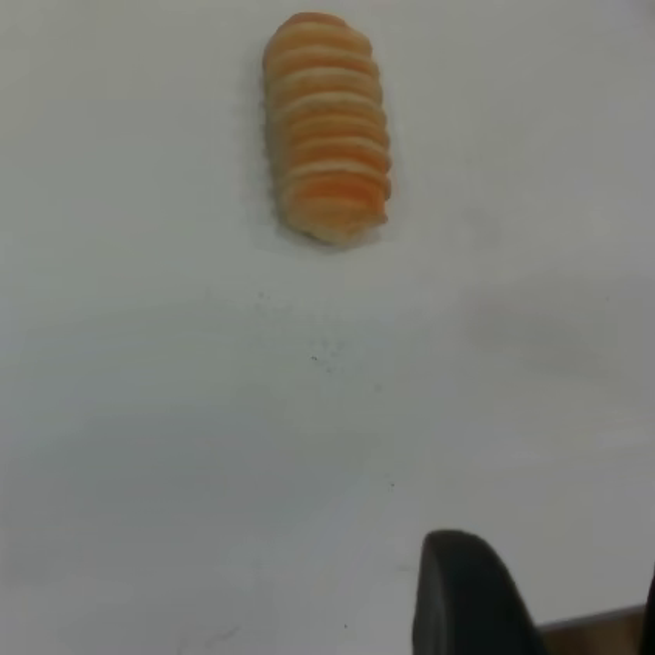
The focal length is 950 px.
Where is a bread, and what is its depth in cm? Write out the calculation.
Location: (328, 138)
Edges: (269, 132), (385, 124)
Size in pixels = √((385 - 269)² + (132 - 124)²) = 116 px
True size ≈ 6.3 cm
Distance = focal length · true size / size in pixels = 950 · 6.3 / 116 = 51.6 cm
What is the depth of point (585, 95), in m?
0.563
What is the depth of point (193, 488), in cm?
45.3
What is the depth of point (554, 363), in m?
0.483
